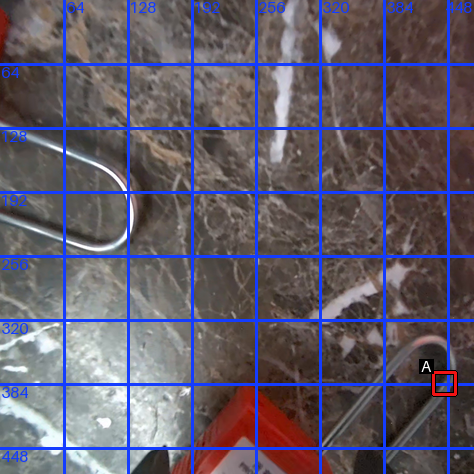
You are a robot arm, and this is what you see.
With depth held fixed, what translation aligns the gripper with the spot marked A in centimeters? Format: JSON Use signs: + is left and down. {"left_cm": -7.1, "down_cm": 0.0}
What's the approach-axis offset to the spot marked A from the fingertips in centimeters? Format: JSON {"estimate_cm": 3.0}
